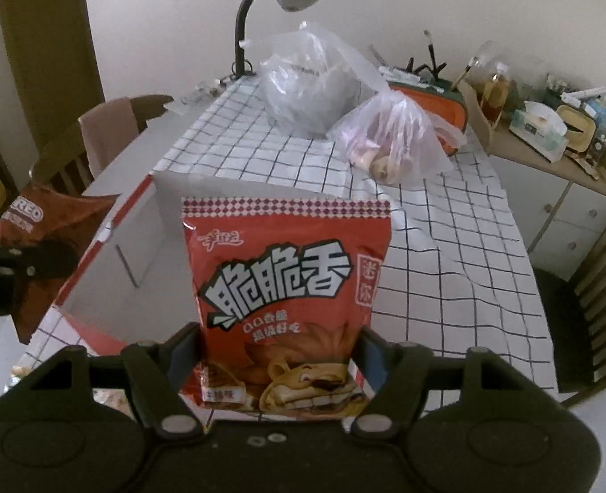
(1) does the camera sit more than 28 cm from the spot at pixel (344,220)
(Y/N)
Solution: N
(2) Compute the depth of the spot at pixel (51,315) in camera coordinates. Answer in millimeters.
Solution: Around 344 mm
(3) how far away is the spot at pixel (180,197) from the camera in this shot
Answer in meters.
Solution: Around 0.399 m
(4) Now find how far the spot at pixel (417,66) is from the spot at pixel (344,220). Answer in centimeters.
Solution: Around 95.9 cm
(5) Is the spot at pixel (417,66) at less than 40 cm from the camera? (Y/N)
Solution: N
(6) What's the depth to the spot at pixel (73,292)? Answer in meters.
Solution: Around 0.264 m
